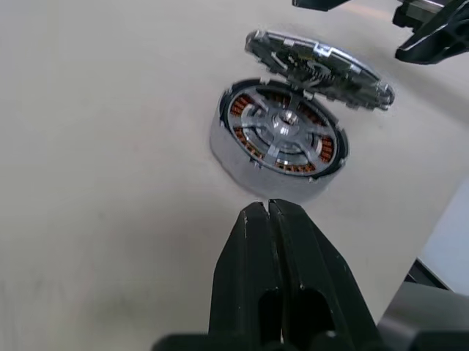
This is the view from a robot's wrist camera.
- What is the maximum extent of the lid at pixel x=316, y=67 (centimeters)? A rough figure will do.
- I'd guess 8 centimeters.
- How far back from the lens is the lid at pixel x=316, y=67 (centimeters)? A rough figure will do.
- It's about 15 centimeters away.
